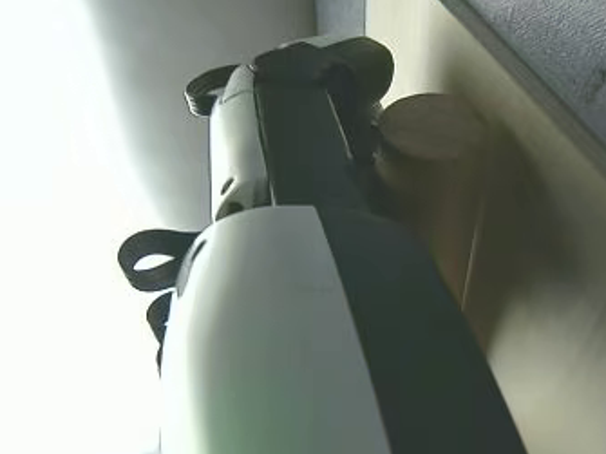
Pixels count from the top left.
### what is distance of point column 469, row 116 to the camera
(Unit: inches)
5.3 in

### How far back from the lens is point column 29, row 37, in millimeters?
288 mm

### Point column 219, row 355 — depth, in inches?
2.6 in

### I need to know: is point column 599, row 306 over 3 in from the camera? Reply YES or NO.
YES

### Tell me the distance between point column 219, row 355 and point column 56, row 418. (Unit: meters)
0.460 m

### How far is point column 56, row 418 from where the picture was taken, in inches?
18.4 in

